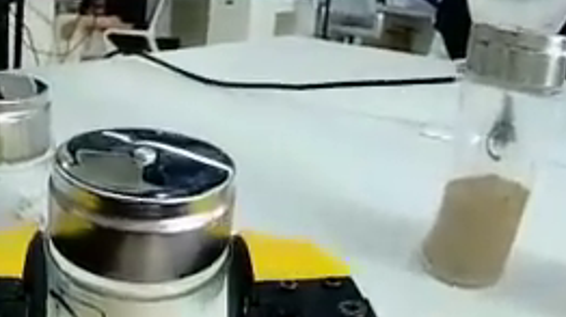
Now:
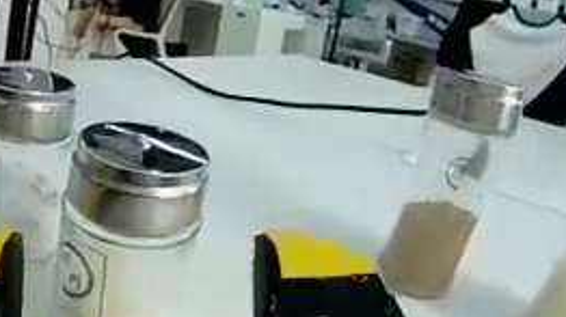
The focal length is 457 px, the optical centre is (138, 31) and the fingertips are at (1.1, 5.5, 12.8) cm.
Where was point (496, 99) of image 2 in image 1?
[540, 51]
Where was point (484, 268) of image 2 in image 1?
[540, 243]
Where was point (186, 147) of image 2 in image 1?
[198, 150]
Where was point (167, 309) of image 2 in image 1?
out of view
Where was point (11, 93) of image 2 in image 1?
out of view
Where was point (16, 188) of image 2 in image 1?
out of view
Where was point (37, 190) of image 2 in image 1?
[19, 217]
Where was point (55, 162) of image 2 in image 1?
[34, 184]
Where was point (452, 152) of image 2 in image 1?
[491, 118]
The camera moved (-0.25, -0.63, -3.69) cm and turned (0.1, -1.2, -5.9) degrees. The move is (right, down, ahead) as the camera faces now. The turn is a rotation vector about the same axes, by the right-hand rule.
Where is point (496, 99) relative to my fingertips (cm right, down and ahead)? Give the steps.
Match in image 1: (540, 51)
Lens distortion: too large to triangulate
Depth by eye ≈ 16.7 cm
Right of the camera ≈ 17.1 cm
Down from the camera ≈ 3.3 cm
From the fingertips = (right, down, depth) - fingertips = (17.1, 3.3, 16.7) - (1.1, 5.5, 12.8) = (16.0, -2.2, 3.9) cm
Between the fingers? no
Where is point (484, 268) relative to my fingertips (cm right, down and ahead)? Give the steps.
Match in image 1: (540, 243)
Lens distortion: too large to triangulate
Depth by eye ≈ 20.0 cm
Right of the camera ≈ 22.4 cm
Down from the camera ≈ 15.4 cm
From the fingertips = (right, down, depth) - fingertips = (22.4, 15.4, 20.0) - (1.1, 5.5, 12.8) = (21.3, 9.9, 7.2) cm
Between the fingers? no
